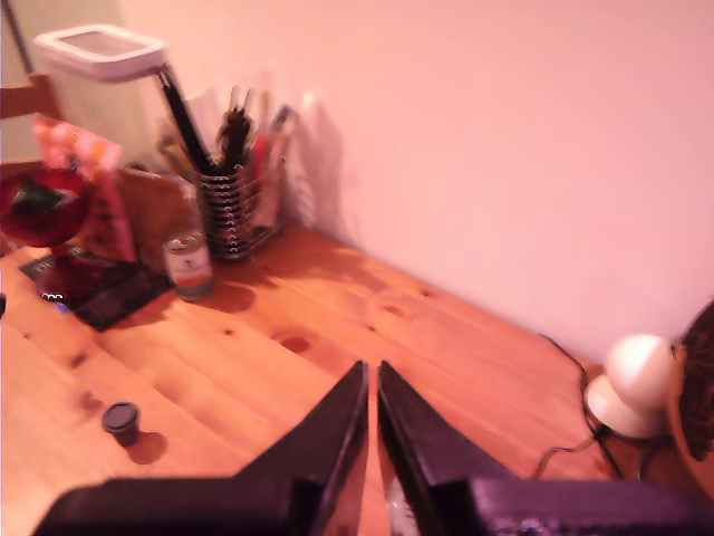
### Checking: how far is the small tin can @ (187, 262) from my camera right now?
26.3 in

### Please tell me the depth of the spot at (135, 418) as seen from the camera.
20.6 in

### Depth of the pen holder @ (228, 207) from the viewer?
28.5 in

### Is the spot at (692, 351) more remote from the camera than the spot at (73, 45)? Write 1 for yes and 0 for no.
0

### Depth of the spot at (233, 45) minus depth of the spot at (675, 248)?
9.0 in

